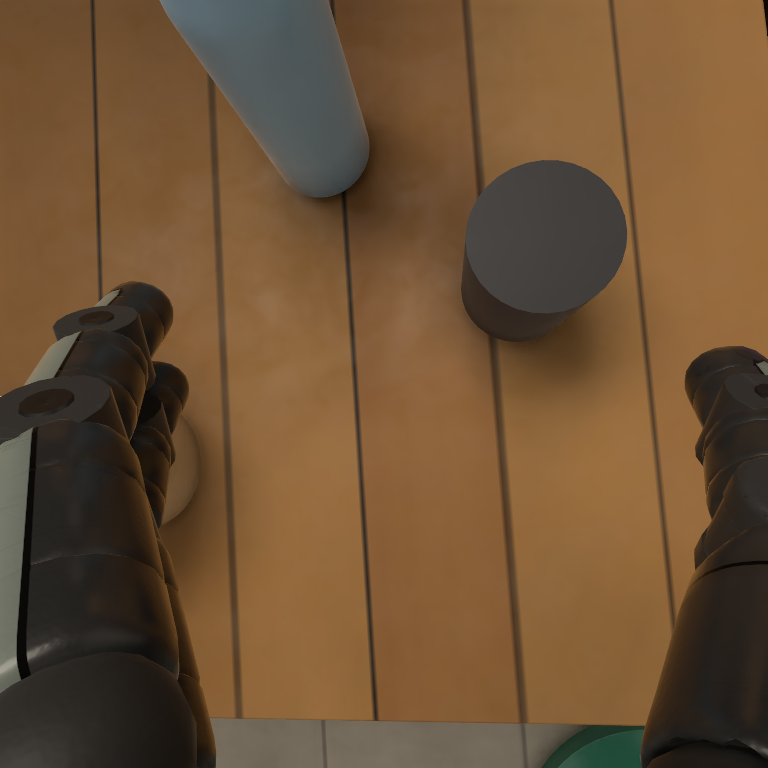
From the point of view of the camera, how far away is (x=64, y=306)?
0.35 metres

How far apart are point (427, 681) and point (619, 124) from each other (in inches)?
14.46

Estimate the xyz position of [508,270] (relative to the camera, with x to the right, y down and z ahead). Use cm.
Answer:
(5.6, -5.1, 21.8)

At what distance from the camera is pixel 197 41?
19.1 cm

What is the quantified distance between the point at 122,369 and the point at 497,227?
0.584 feet

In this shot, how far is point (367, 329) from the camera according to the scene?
1.041ft

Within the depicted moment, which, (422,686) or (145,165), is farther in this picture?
(145,165)

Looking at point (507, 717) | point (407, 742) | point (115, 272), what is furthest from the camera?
point (407, 742)

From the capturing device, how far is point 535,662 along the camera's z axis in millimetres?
292

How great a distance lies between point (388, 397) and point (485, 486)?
83mm

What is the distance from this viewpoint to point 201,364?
332mm

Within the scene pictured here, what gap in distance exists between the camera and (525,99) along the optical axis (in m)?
0.31

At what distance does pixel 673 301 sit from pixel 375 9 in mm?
276

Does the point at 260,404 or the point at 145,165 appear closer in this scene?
the point at 260,404

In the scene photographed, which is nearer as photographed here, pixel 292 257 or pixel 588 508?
pixel 588 508

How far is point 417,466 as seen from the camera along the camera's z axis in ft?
1.01

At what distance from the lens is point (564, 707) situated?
28.9cm

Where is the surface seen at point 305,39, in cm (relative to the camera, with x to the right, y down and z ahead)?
(-3.3, -14.3, 20.1)

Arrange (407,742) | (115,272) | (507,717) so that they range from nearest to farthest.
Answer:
(507,717)
(115,272)
(407,742)

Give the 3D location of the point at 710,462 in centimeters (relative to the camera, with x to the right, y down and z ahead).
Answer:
(6.3, 1.5, 9.3)

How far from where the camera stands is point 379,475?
31.1 centimetres

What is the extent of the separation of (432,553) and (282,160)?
25.3 cm

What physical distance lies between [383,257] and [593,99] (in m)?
0.17
